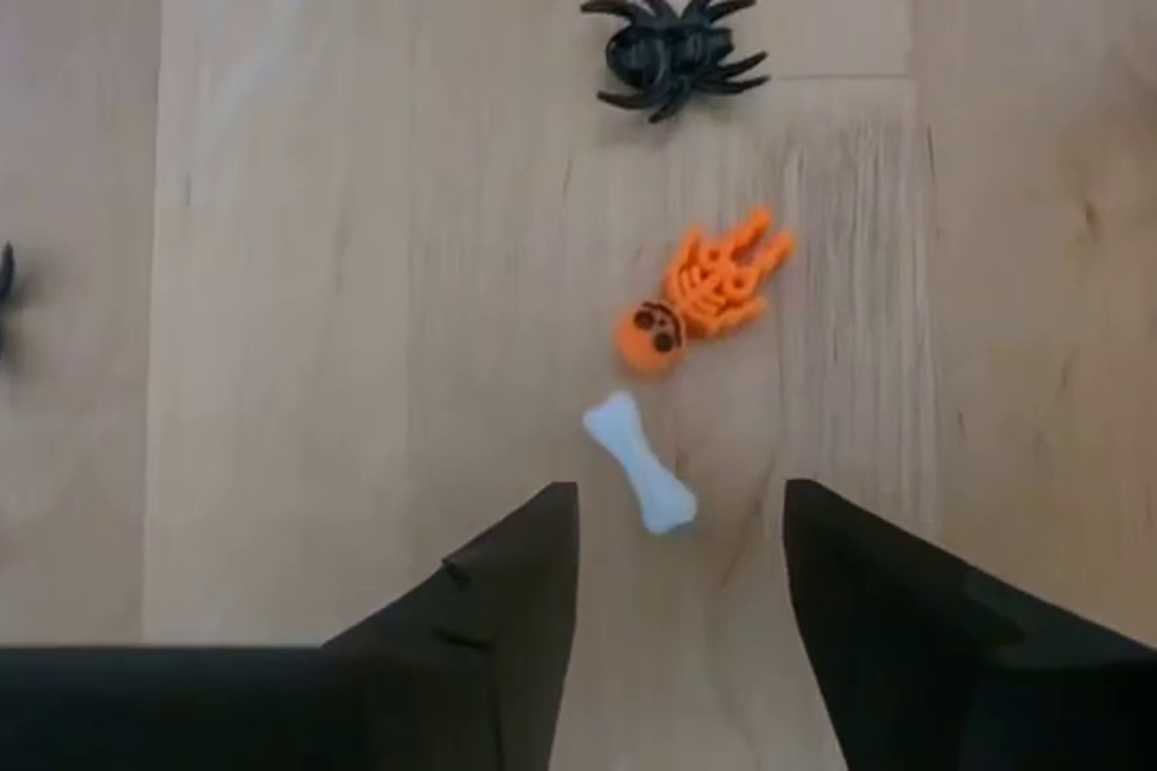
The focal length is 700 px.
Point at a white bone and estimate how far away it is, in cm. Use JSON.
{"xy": [665, 495], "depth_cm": 12.6}
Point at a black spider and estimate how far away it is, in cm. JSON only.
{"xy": [665, 54], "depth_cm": 12.8}
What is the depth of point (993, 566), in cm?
12.9
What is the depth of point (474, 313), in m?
0.13
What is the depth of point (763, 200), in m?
0.13
